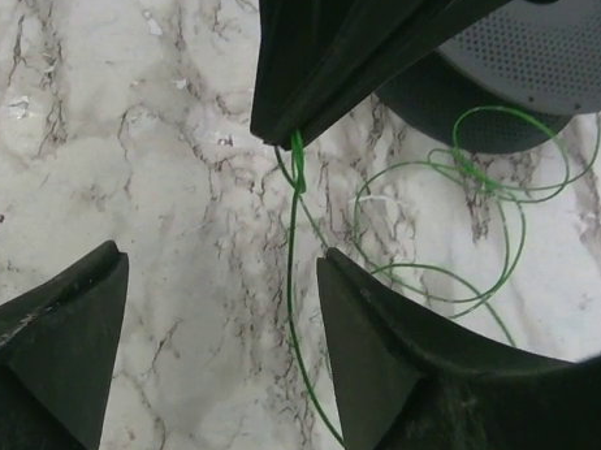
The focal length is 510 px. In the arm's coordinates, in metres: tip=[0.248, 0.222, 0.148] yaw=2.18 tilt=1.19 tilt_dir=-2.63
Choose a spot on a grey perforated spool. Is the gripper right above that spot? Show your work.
Grey perforated spool: pixel (571, 55)
Where the gripper would land: (172, 307)
Gap right in the picture ≈ 0.220 m
Gap up in the picture ≈ 0.139 m
Picture right, in the arm's axes = (cos(yaw), sin(yaw)) = (cos(2.18), sin(2.18)) = (-0.572, 0.820)
Picture up, in the arm's axes = (-sin(yaw), cos(yaw)) = (-0.820, -0.572)
Move = gap right · picture right + gap up · picture up = 0.220 · (-0.572, 0.820) + 0.139 · (-0.820, -0.572) = (-0.240, 0.101) m
Goal = tip + move = (0.248, 0.222) + (-0.240, 0.101) = (0.008, 0.323) m
Distance to move = √((-0.240)² + 0.101²) = 0.260 m
Lined up (within 0.02 m)? 0.260 ≥ 0.02, so no
